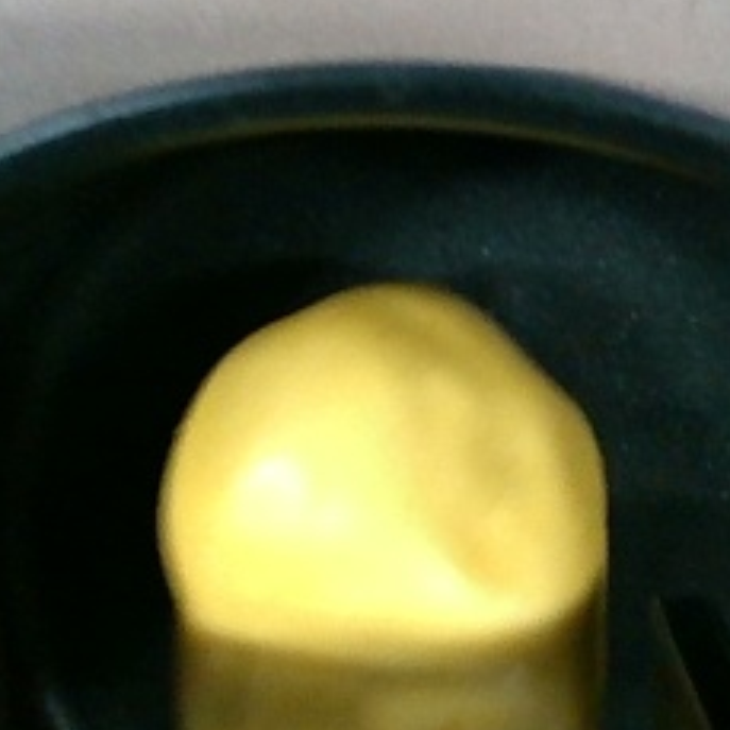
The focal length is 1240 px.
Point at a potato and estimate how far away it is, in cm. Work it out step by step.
Location: (387, 584)
Opposite edges: (176, 615), (604, 615)
Apparent size = 604 - 176 = 428 px
True size ≈ 4.9 cm
Depth = focal length · true size / apparent size = 1240 · 4.9 / 428 = 14.2 cm
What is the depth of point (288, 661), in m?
0.135
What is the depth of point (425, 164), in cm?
17.7
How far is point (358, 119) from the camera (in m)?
0.094
